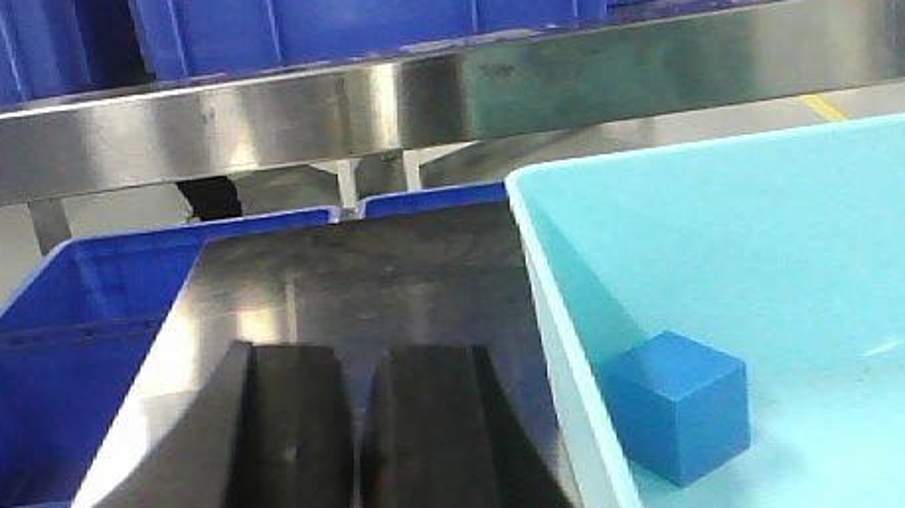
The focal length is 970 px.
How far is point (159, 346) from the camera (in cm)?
50.5
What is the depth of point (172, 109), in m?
0.614
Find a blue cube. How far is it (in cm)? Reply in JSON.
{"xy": [676, 394], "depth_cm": 32.5}
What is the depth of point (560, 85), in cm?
58.9
